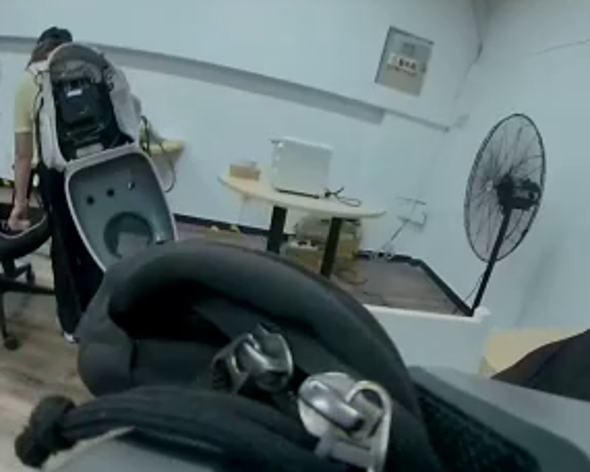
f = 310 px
Of pixel (168, 15) and pixel (301, 201), the one sitting further away is pixel (168, 15).
When pixel (369, 141) and pixel (543, 139) are compared by camera distance, the farther is pixel (369, 141).
Pixel (286, 203) lies at roughly 4.8 feet from the camera.
Relative to the camera, pixel (417, 205) sits at a depth of 10.1 feet.
Pixel (396, 7) appears at a camera distance of 7.8 feet.
The real-world distance between pixel (286, 203) and pixel (396, 7) is approximately 7.8 feet.
distance from pixel (168, 15) to pixel (369, 141) is roughly 7.3 feet
